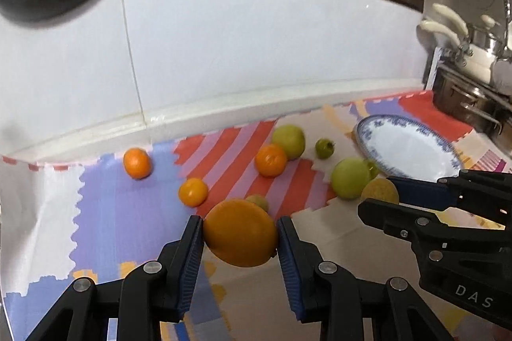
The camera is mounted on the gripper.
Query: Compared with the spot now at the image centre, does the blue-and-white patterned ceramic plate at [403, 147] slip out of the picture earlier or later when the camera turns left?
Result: Earlier.
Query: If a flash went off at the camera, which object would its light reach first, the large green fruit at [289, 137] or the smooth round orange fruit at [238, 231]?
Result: The smooth round orange fruit.
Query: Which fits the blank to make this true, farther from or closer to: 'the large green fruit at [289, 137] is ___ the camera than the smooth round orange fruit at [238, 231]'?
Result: Farther from.
